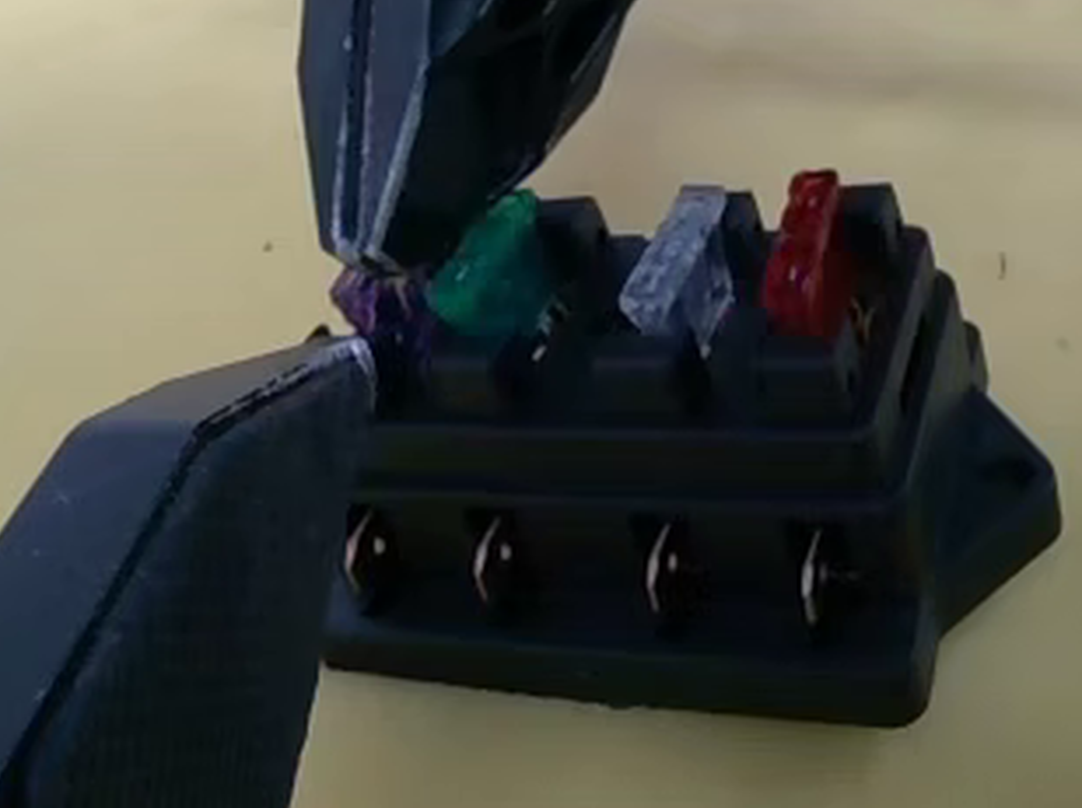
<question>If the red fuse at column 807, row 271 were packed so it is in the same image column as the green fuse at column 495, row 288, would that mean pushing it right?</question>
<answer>No</answer>
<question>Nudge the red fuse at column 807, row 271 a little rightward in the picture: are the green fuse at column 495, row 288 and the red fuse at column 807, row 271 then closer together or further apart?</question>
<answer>Further apart</answer>
